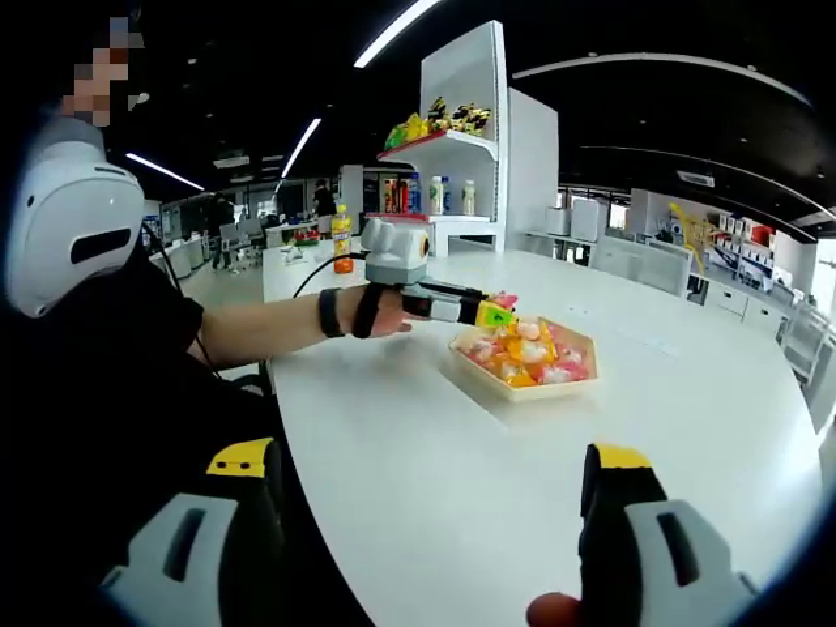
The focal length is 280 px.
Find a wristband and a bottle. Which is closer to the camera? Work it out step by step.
Wristband: pixel (329, 325), depth: about 34.2 cm
Bottle: pixel (341, 222), depth: about 78.4 cm
Compare the depths: 34.2 < 78.4
Answer: wristband
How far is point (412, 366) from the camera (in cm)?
36.7
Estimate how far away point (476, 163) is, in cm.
117.5
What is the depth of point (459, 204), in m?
1.300
